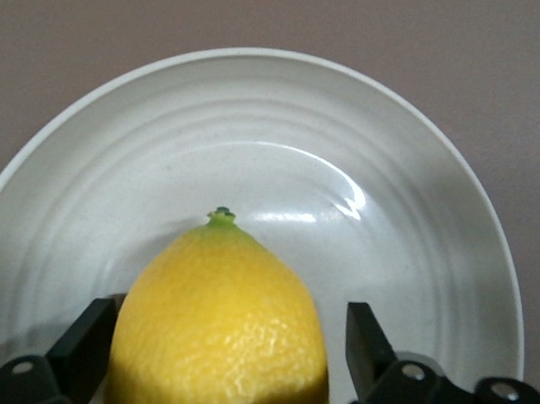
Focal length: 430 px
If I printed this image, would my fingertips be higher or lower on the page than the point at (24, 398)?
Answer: higher
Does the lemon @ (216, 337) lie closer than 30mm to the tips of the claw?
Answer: no
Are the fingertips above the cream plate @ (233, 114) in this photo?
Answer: no
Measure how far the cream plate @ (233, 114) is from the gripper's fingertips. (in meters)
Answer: 0.080
